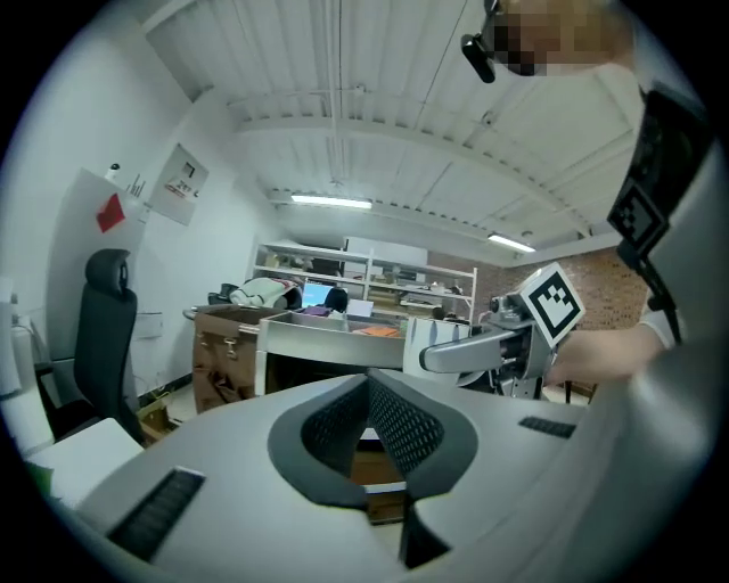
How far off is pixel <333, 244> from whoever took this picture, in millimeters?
Pixel <333, 244> sits 4139 mm from the camera.
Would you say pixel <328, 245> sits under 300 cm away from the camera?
No.
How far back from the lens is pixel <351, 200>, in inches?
Along the camera's viewing axis, pixel <351, 200> is 85.1 in out.
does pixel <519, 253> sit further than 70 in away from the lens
Yes.
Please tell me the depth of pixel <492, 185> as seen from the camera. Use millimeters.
Pixel <492, 185> sits 1792 mm from the camera.
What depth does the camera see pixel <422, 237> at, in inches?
Pixel <422, 237> appears at a camera distance of 132.4 in.
